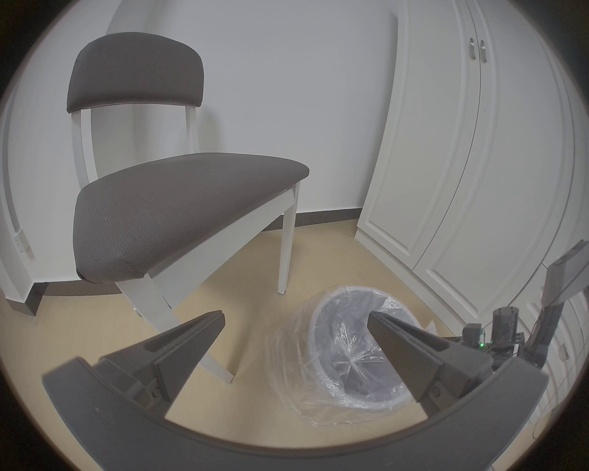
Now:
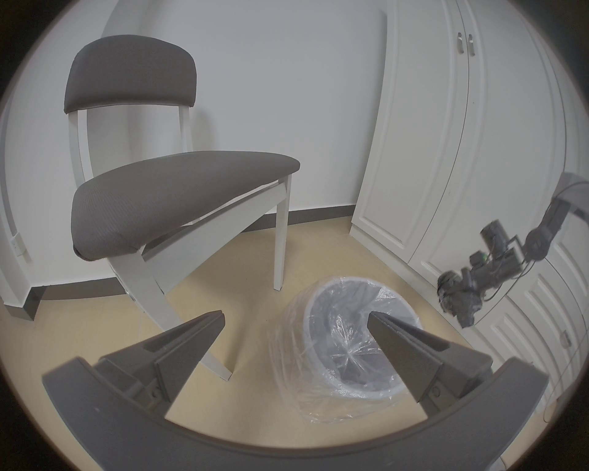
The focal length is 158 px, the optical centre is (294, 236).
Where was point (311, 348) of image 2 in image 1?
[316, 359]
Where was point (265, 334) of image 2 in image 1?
[268, 338]
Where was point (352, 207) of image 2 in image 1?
[358, 210]
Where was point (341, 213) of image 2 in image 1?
[347, 216]
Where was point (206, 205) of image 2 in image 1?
[215, 223]
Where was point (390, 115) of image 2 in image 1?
[399, 119]
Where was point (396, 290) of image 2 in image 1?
[401, 300]
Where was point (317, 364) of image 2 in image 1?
[321, 375]
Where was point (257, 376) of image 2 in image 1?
[259, 380]
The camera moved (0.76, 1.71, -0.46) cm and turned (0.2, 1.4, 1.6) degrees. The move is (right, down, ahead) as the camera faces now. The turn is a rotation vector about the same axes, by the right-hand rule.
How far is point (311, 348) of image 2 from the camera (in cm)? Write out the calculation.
Same point in image 1: (316, 359)
Lens distortion: too large to triangulate
Depth ≈ 20.0 cm
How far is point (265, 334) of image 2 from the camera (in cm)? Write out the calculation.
Same point in image 1: (268, 338)
Lens distortion: too large to triangulate
Depth ≈ 41.6 cm
